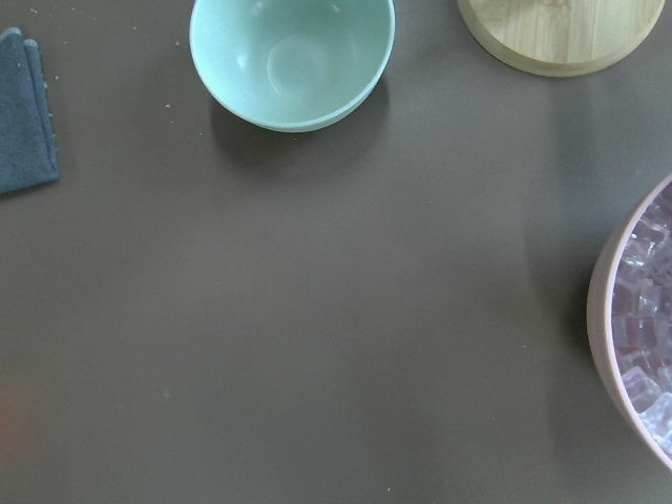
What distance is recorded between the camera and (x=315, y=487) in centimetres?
34.0

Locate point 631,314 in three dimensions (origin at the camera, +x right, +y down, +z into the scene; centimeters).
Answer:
(18.5, 4.0, 30.5)

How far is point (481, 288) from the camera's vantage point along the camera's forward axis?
1.124 feet

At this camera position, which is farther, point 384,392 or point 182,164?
point 182,164

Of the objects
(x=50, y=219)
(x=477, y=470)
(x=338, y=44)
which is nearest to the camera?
(x=477, y=470)

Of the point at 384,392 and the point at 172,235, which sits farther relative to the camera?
the point at 172,235

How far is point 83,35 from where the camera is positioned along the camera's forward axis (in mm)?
389

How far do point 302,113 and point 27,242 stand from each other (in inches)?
9.31

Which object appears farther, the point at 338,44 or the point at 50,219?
the point at 50,219

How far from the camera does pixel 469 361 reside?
1.111 feet

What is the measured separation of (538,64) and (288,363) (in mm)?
279

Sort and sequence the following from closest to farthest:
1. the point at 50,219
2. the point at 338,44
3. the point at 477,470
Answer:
the point at 477,470 < the point at 338,44 < the point at 50,219

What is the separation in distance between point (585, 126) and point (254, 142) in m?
0.241

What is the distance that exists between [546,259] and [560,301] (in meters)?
0.030

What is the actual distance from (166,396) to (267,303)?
100 millimetres

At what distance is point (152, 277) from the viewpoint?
365 mm

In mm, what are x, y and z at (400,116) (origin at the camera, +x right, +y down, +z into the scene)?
(47, -100, 360)

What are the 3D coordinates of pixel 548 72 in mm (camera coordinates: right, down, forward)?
(152, -128, 350)

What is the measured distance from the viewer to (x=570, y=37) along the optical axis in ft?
1.126

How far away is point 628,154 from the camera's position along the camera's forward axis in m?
0.342

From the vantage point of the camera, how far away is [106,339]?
363 mm

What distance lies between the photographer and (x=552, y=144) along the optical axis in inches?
13.69

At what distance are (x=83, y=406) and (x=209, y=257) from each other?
145mm
